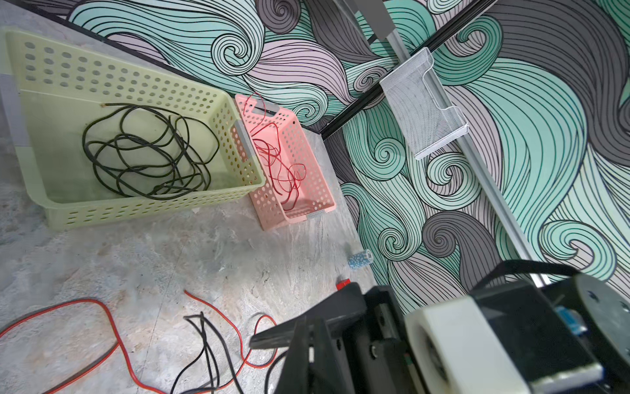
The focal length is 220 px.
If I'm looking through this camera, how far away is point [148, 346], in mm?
281 mm.
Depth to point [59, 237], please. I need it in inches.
10 in.
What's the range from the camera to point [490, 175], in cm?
62 cm.
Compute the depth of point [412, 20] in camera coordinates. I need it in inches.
25 in.
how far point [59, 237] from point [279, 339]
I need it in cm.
31 cm.
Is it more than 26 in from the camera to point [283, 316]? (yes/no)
No.
